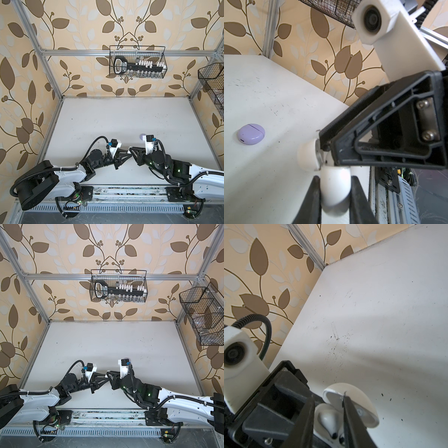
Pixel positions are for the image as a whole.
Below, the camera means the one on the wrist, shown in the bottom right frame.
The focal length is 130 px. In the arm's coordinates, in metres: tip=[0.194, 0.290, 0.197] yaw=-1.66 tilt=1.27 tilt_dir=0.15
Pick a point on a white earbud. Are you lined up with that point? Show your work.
White earbud: pixel (328, 418)
Going straight down, the gripper lands at: (336, 407)
Gap right in the picture ~ -0.006 m
Gap up in the picture ~ -0.007 m
Picture right, in the arm's axes = (cos(yaw), sin(yaw)) = (cos(-1.66), sin(-1.66)) = (-0.089, -0.996)
Picture up, in the arm's axes = (-sin(yaw), cos(yaw)) = (0.996, -0.089)
Move = gap right * picture right + gap up * picture up = -0.006 * (-0.089, -0.996) + (-0.007) * (0.996, -0.089) = (-0.006, 0.007) m
Target = tip + move = (0.194, 0.290) + (-0.006, 0.007) = (0.188, 0.297) m
Length of the move = sqrt((-0.006)**2 + 0.007**2) = 0.009 m
Lined up (within 0.02 m)? 0.009 < 0.02, so yes
